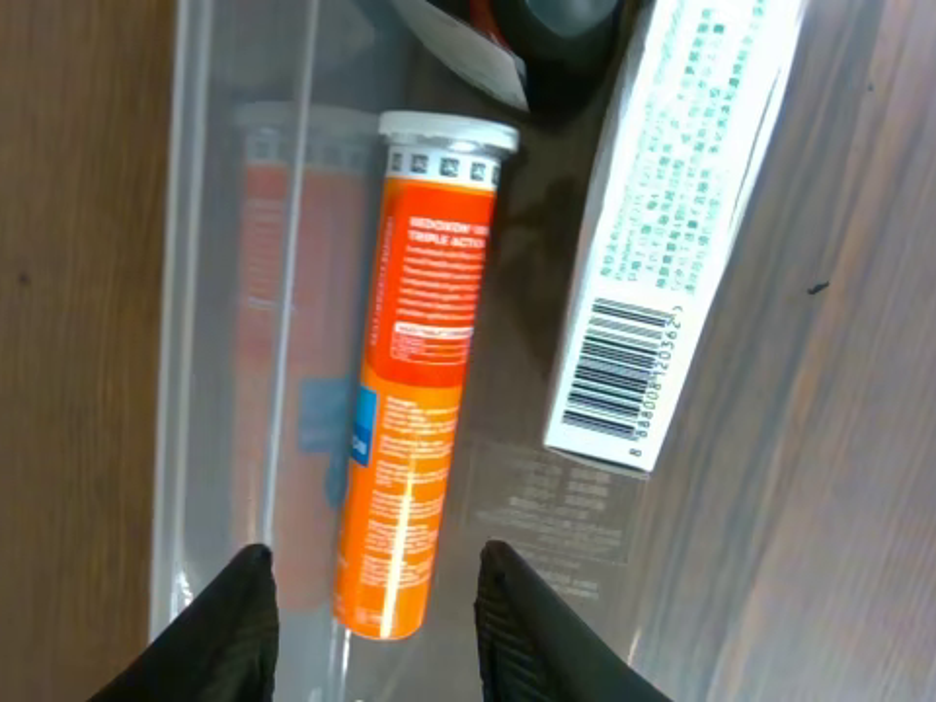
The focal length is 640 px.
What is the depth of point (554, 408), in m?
0.127
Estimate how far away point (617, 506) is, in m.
0.182
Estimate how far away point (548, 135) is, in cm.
17.0
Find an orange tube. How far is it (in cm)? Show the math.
Position in the image: (418, 371)
Edges: (396, 639), (450, 115)
Apparent span = √((450 − 396)² + (639 − 115)²) = 527 px
True span ≈ 13.8 cm
Distance = focal length × true span / apparent span = 640 × 13.8 / 527 = 16.8 cm
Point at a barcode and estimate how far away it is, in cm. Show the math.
Position in the image: (619, 369)
Edges: (603, 432), (636, 307)
Apparent span = √((636 − 603)² + (432 − 307)²) = 129 px
True span ≈ 2.5 cm
Distance = focal length × true span / apparent span = 640 × 2.5 / 129 = 12.4 cm
